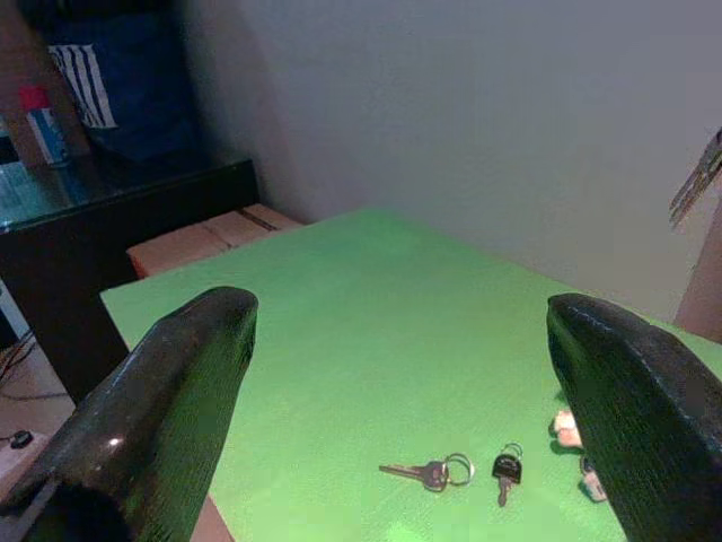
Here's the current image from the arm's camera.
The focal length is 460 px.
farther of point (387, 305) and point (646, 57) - Point (387, 305)
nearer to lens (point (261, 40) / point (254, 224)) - Point (261, 40)
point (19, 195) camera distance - 91 centimeters
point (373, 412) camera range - 41 centimeters
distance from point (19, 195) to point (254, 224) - 46 centimeters
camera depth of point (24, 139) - 103 centimeters
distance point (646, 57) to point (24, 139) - 120 centimeters
